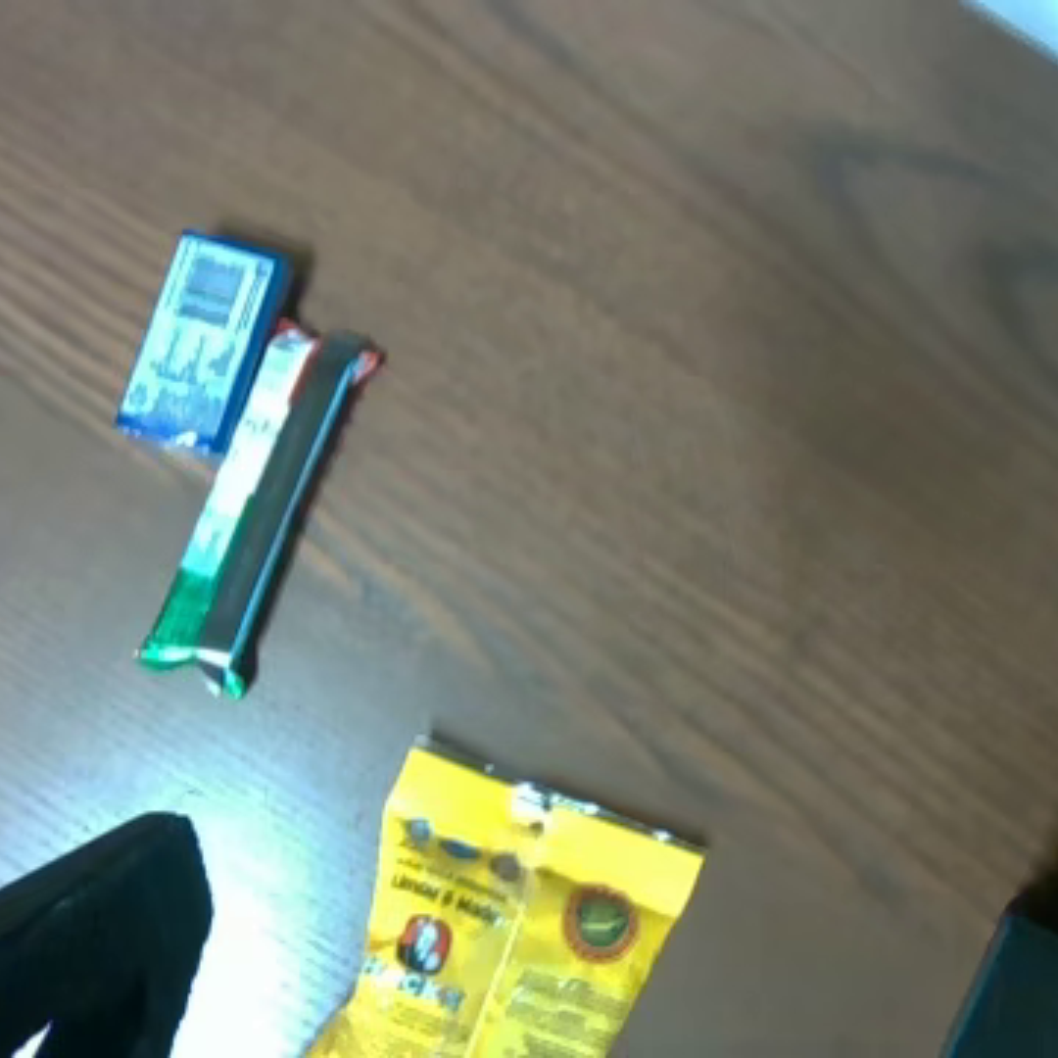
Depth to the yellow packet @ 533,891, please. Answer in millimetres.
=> I'd say 337 millimetres.
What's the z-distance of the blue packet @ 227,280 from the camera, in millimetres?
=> The depth is 345 millimetres.
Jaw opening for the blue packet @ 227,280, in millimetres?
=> I'd say 39 millimetres.
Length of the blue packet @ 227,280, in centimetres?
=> I'd guess 7.8 centimetres.
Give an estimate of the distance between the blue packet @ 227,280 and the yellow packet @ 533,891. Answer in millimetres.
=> About 246 millimetres apart.
